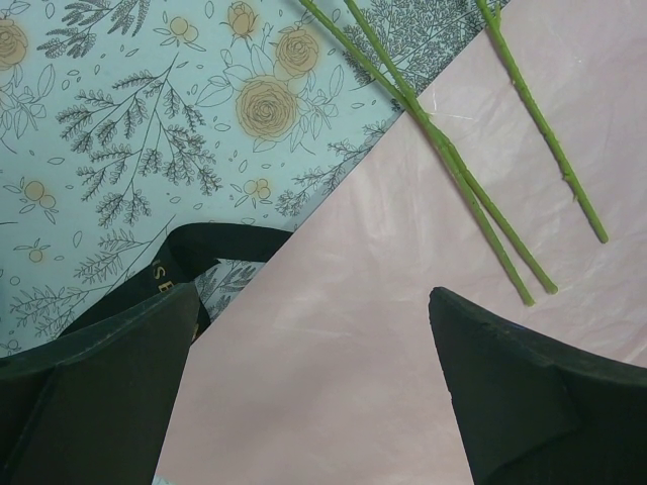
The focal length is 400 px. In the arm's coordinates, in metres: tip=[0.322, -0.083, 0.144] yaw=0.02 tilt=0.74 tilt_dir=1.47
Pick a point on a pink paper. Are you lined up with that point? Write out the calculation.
Pink paper: at (313, 384)
Spot straight below the gripper: (295, 249)
Offset right in the image ≈ 0.015 m
Offset up in the image ≈ -0.102 m
Image right, in the arm's axes = (cos(yaw), sin(yaw)) = (cos(0.02), sin(0.02)) = (1.000, 0.020)
Image up, in the arm's axes = (-sin(yaw), cos(yaw)) = (-0.020, 1.000)
Move = offset right × image right + offset up × image up = 0.015 × (1.000, 0.020) + (-0.102) × (-0.020, 1.000) = (0.017, -0.102) m
New position = tip + move = (0.322, -0.083) + (0.017, -0.102) = (0.339, -0.185) m
Length of the move = √(0.017² + (-0.102)²) = 0.103 m
Lined up (within 0.02 m)? 0.103 ≥ 0.02, so no
